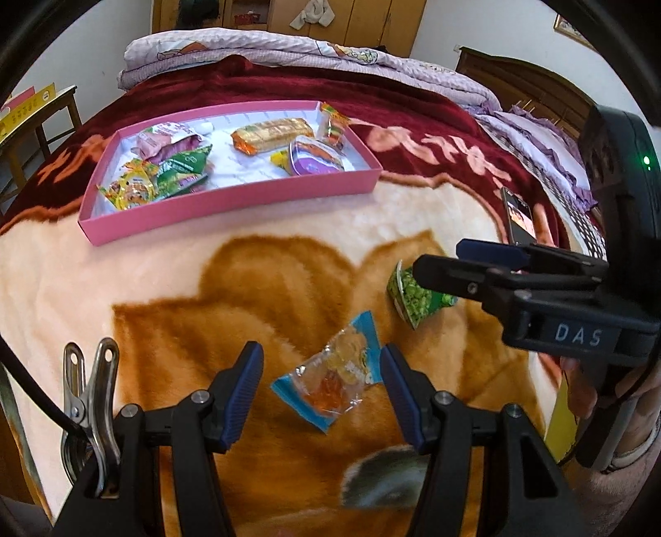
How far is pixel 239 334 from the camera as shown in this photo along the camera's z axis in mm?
152

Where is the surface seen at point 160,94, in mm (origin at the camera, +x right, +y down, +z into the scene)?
(-384, -454, 389)

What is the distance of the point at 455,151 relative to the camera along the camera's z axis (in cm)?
39.1

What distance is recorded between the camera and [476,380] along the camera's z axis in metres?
0.162

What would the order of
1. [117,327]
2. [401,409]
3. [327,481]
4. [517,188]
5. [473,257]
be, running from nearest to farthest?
[401,409]
[327,481]
[117,327]
[473,257]
[517,188]

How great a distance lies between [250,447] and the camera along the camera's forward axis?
11.8cm

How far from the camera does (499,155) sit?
437 mm

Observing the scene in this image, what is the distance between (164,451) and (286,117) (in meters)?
0.378

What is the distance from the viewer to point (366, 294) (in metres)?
0.184

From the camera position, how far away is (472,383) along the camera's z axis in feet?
0.525

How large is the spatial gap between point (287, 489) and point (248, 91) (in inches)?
23.68

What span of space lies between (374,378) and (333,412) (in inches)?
1.37

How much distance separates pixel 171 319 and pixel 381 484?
0.170 m

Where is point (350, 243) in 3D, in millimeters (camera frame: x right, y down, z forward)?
(25, -33, 207)

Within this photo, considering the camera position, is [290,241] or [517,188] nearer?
[290,241]

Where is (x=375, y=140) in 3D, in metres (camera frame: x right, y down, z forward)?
(0.079, -0.201, 0.312)

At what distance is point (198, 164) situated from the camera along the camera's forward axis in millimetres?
185

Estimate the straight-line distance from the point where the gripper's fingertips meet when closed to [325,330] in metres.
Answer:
0.035

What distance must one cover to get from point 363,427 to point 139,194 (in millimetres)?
248

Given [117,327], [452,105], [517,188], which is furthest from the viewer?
[452,105]

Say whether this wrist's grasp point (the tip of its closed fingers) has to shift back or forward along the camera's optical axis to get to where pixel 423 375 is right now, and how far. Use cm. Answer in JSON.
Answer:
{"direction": "back", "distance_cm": 4.4}

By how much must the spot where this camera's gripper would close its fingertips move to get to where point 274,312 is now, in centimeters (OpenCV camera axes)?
(-3.0, -1.5, 3.4)

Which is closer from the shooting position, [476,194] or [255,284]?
[255,284]

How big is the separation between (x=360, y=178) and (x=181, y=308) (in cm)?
18.8

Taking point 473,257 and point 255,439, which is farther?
point 473,257

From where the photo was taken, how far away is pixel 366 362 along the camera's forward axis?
0.139 m

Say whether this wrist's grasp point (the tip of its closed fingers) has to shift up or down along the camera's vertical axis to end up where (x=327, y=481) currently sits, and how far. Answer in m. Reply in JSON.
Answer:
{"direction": "down", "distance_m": 0.080}
